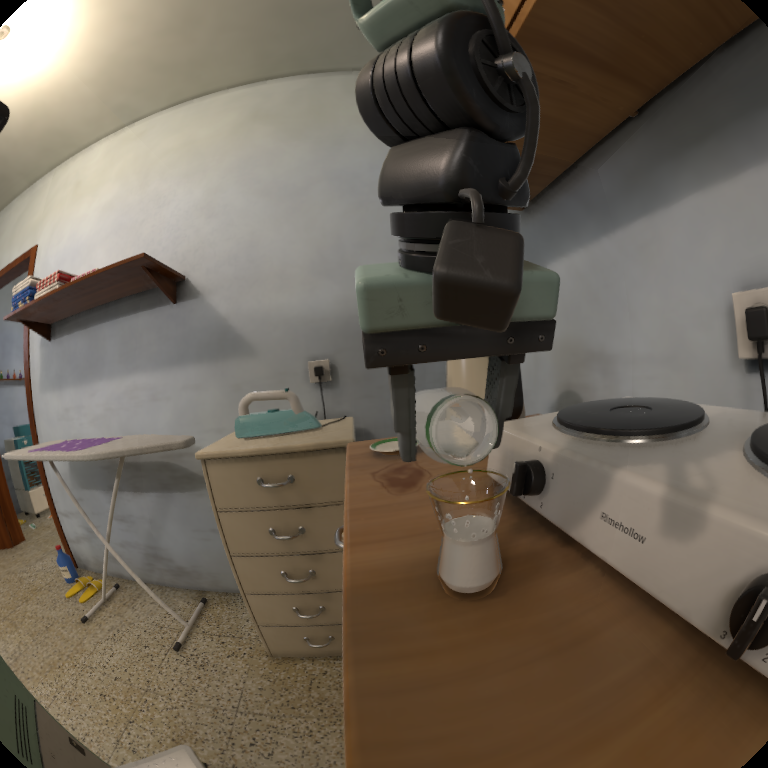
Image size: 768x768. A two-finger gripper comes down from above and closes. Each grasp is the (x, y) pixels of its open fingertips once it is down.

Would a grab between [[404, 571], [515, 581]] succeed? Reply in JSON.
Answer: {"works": false, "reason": "misses"}

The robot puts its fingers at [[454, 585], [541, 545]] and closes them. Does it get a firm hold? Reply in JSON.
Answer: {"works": false, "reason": "slips"}

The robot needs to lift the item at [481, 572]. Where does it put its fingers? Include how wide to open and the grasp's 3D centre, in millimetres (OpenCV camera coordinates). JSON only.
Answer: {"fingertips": [[414, 540], [523, 555]], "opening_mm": 72, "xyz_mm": [50, 101, 171]}

